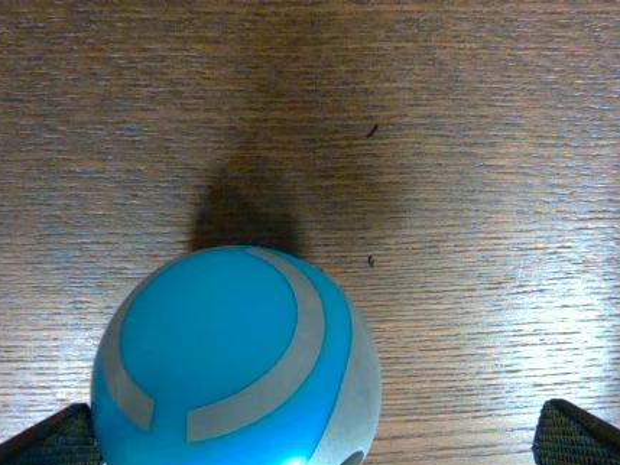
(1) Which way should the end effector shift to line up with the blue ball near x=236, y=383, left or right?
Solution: I'm going with left.
